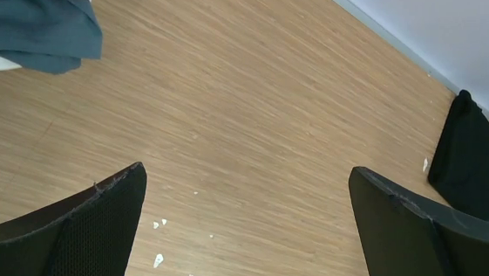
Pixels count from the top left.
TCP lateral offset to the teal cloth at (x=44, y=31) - left: 17.6 centimeters
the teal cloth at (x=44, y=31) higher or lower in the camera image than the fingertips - higher
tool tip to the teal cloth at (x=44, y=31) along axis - 16.7 centimeters
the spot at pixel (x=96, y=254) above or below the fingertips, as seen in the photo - below
